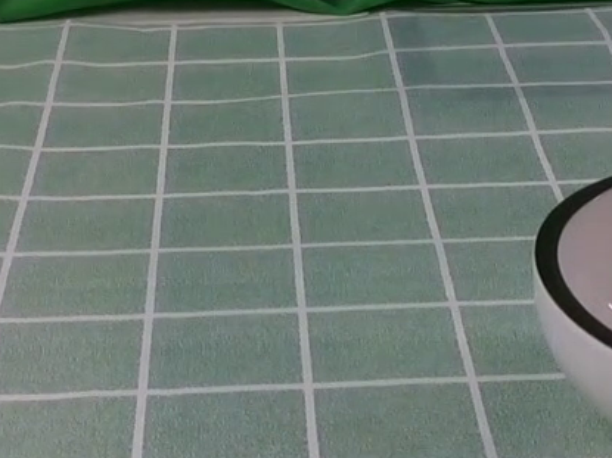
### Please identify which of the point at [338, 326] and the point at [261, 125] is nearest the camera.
the point at [338, 326]

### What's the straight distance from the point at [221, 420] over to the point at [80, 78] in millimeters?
243 mm

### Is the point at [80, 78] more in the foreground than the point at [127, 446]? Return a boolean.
false

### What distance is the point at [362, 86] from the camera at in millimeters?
559 mm

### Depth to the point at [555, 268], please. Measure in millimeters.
335 mm

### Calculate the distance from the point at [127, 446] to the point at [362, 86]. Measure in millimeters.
244 mm

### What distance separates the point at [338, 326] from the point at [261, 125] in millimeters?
144 mm

